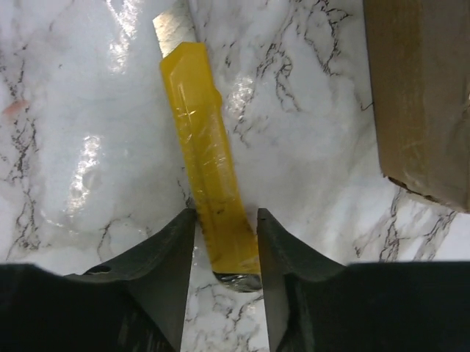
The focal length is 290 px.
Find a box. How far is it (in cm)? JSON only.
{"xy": [418, 95], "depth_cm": 11.9}
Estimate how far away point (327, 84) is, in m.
0.148
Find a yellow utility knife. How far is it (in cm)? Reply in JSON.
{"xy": [210, 160], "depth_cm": 13.4}
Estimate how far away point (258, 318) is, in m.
0.174
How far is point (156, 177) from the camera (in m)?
0.147
